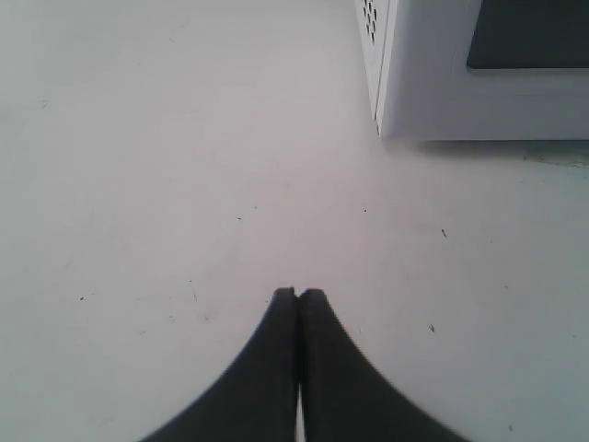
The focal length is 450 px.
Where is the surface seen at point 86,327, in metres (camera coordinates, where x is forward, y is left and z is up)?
(0.263, 0.118, -0.073)

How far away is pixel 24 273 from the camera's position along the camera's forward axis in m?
0.29

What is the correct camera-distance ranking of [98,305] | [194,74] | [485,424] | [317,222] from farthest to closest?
[194,74], [317,222], [98,305], [485,424]

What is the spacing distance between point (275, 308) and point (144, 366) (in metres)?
0.17

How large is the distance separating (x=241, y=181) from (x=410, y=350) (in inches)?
7.11

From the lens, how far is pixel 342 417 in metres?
0.06

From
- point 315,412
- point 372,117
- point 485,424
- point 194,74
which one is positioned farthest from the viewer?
point 194,74

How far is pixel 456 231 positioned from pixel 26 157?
1.157ft

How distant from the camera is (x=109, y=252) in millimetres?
306

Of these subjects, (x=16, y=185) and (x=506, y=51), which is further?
(x=16, y=185)

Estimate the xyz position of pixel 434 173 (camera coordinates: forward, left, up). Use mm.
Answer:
(360, -113, 21)

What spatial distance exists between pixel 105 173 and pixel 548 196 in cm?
34.2

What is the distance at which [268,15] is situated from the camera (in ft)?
2.02

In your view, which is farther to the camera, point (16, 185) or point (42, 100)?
point (42, 100)

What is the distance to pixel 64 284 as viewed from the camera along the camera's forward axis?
0.29 m

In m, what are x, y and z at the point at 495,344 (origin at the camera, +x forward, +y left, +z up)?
(0.248, -0.110, -0.078)

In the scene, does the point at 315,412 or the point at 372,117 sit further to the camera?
the point at 372,117

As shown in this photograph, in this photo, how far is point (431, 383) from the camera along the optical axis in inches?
9.16

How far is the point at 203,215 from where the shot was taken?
33.1 cm

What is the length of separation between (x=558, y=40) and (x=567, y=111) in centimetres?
6.5

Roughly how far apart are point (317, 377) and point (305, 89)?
412mm

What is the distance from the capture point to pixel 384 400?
0.228 feet

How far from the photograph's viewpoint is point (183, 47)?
1.794 feet
